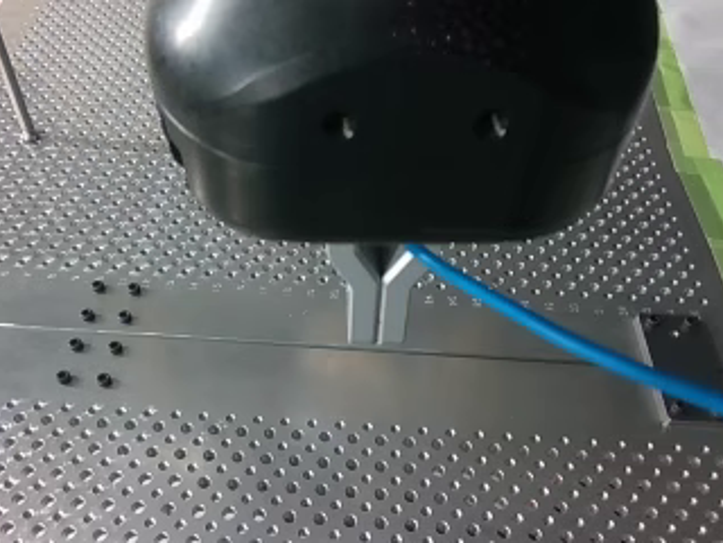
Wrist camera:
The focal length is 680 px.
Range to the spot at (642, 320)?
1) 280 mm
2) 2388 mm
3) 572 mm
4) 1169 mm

3

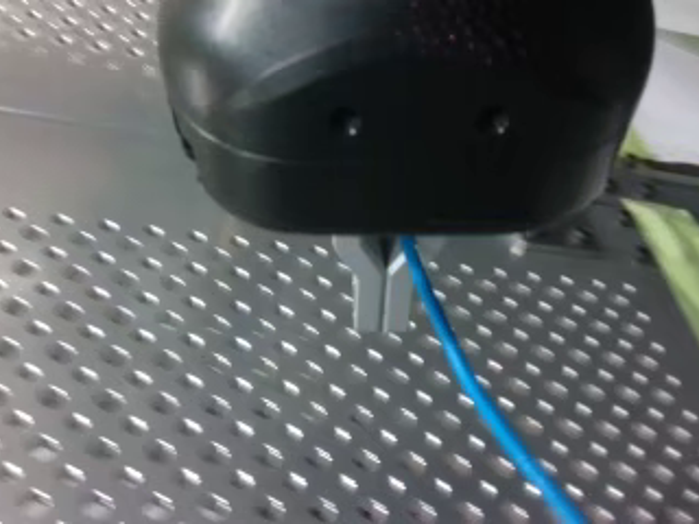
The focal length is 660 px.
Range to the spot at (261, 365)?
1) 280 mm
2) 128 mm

1

